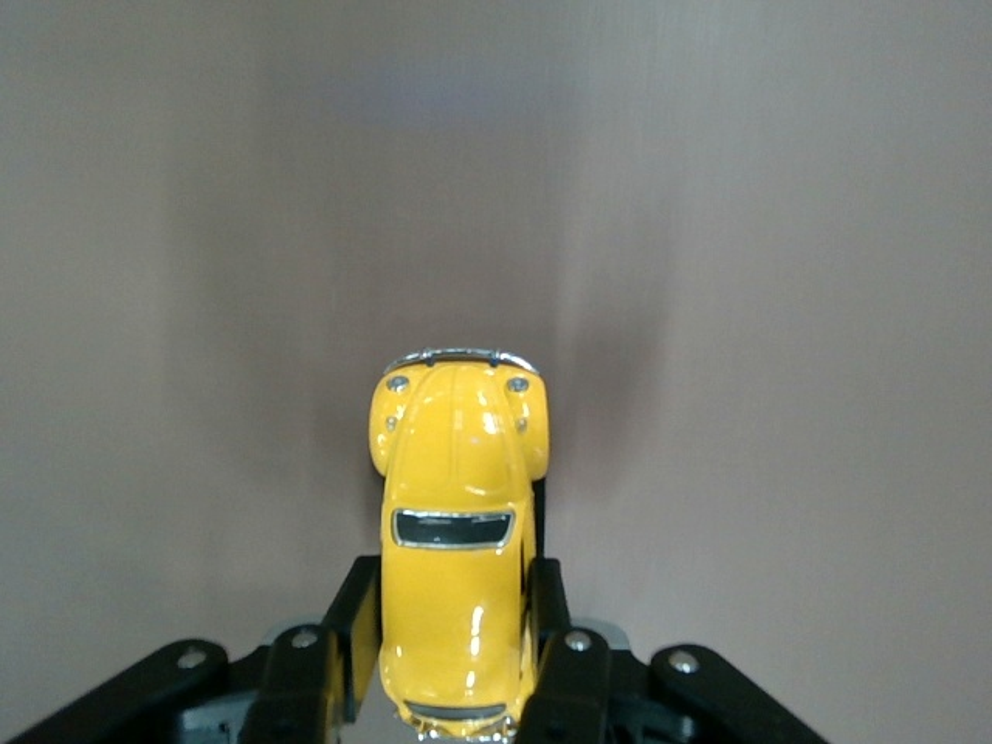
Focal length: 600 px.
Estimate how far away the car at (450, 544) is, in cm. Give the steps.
Physical size ≈ 3.8 cm
Endpoints: (382, 544), (535, 544)
Size in pixels = 535 − 382 = 153 px
Depth = focal length × physical size ÷ size in pixels = 600 × 3.8 ÷ 153 = 14.9 cm
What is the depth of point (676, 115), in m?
0.159
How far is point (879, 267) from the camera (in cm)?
16.2
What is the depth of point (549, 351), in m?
0.168
